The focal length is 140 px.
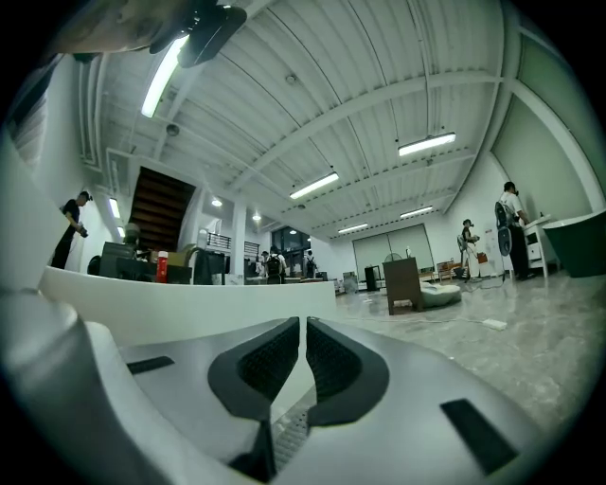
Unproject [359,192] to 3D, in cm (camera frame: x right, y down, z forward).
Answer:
(164.2, -158.9, 388.2)

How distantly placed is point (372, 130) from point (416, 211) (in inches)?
151.70

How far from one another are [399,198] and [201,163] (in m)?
5.642

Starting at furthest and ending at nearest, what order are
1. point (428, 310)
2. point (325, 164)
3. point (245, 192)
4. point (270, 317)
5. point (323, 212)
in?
point (323, 212) > point (245, 192) > point (325, 164) > point (428, 310) > point (270, 317)

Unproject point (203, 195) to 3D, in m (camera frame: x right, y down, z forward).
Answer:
(-2.204, -1.131, 2.668)

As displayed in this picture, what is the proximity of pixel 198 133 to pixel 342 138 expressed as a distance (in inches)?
99.09

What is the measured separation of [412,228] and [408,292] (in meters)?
5.001

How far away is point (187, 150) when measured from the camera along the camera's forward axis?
1.888m

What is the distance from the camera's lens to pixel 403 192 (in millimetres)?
3871

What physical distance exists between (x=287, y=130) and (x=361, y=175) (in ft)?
6.861

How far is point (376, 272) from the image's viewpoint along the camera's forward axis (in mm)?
6047

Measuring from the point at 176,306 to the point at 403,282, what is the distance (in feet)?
7.638

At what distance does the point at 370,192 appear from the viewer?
3.903 meters

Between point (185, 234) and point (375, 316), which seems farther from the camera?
point (185, 234)

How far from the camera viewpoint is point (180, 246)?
3.027 m

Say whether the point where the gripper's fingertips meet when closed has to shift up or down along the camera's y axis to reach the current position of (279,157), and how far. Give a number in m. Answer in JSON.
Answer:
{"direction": "up", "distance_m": 1.829}

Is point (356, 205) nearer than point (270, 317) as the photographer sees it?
No

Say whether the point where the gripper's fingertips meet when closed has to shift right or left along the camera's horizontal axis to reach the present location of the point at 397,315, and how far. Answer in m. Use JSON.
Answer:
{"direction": "right", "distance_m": 1.320}

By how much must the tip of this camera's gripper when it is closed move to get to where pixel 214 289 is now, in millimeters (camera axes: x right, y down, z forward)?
(-240, 65, 246)

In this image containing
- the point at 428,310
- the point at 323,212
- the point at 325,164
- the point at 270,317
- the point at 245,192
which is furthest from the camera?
the point at 323,212

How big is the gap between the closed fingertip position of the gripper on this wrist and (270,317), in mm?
469

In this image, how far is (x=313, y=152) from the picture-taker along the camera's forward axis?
2.501 m

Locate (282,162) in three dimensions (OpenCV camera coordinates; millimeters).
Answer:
(-427, -1746, 2682)

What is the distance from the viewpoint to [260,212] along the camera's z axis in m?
4.024

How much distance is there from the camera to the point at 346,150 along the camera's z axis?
2.460 m

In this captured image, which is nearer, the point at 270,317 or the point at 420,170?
the point at 270,317

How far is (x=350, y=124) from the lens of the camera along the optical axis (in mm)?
1902
